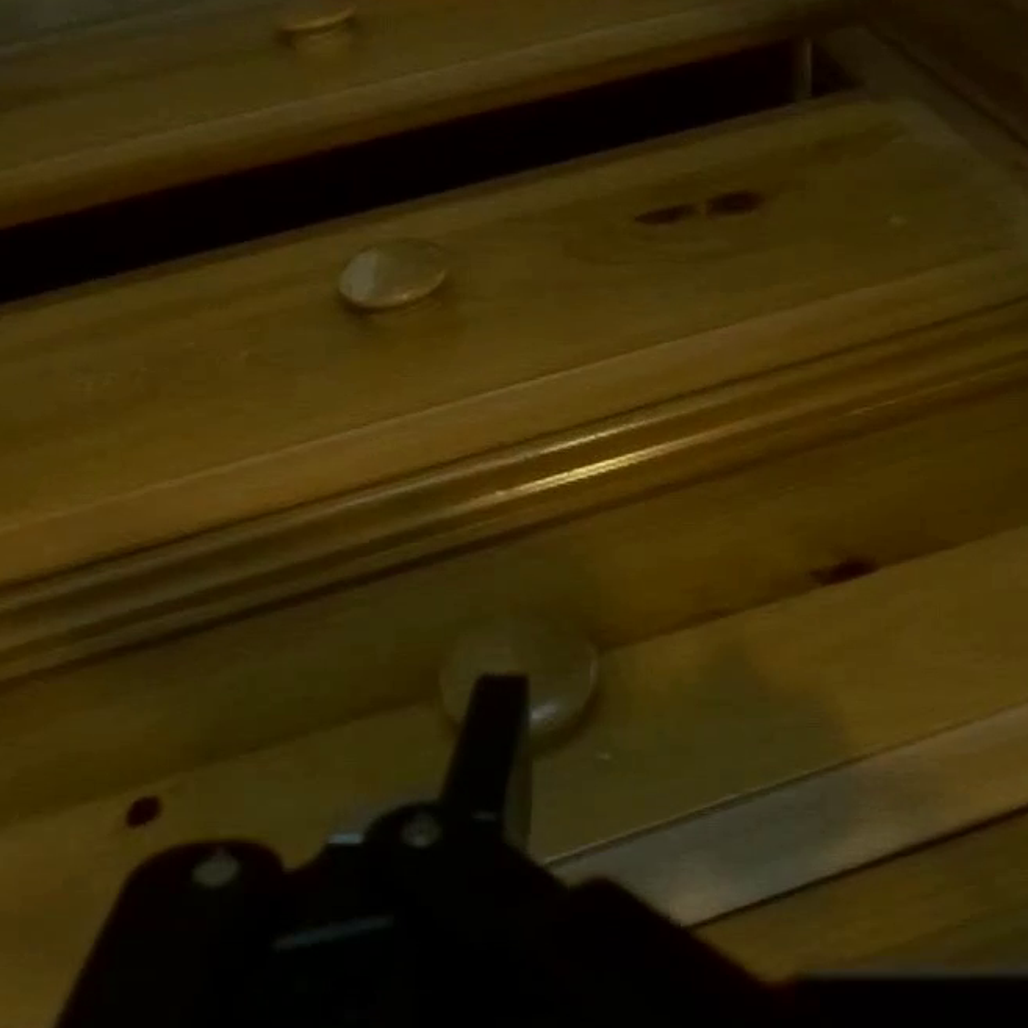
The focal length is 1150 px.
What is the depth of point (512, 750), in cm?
13.5
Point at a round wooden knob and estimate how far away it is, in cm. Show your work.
Location: (393, 276)
Opposite edges: (339, 285), (446, 264)
Size in pixels = sqrt((446 - 339)^2 + (285 - 264)^2) = 109 px
Real size ≈ 4.4 cm
Distance = focal length * real size / size in pixels = 1150 * 4.4 / 109 = 46.4 cm
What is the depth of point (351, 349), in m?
0.448
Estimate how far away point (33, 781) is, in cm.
33.4
